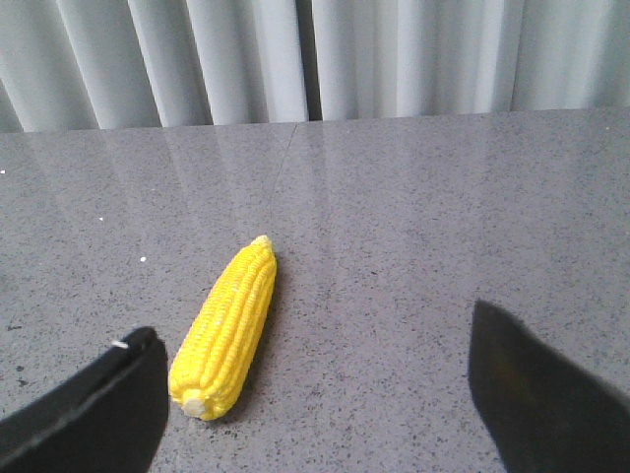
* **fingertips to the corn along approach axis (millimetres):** 192
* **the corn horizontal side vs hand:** left
